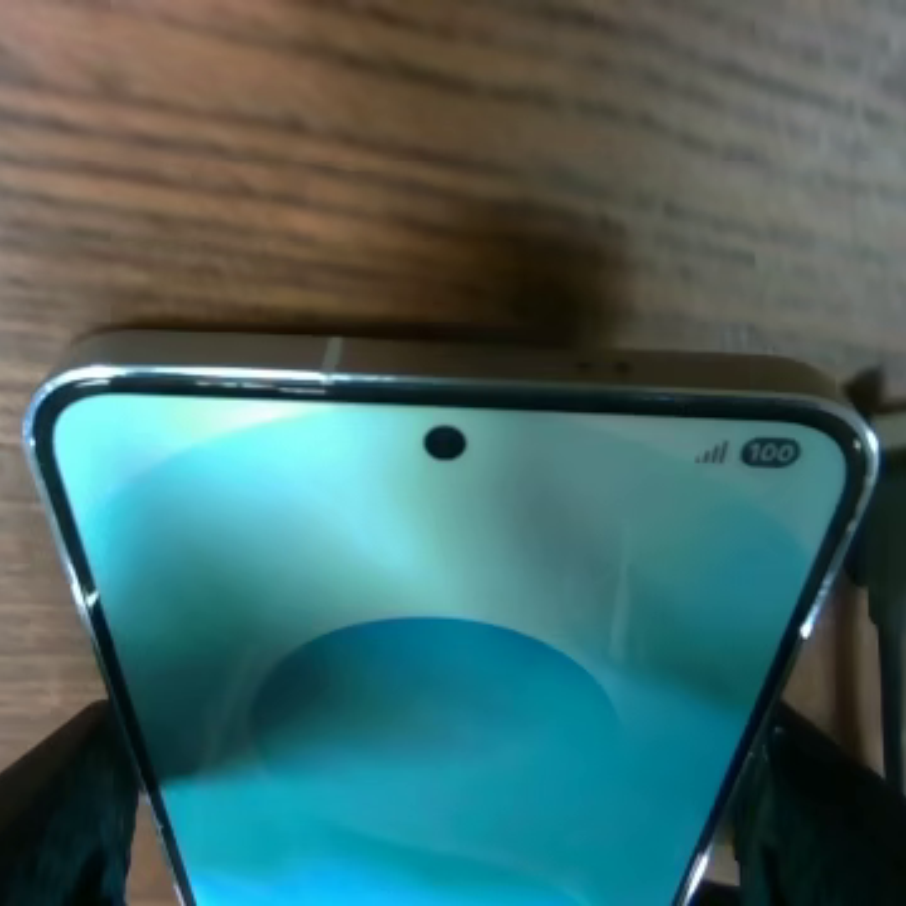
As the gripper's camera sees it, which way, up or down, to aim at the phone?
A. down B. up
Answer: B. up
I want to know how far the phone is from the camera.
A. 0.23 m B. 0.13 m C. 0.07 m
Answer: C. 0.07 m
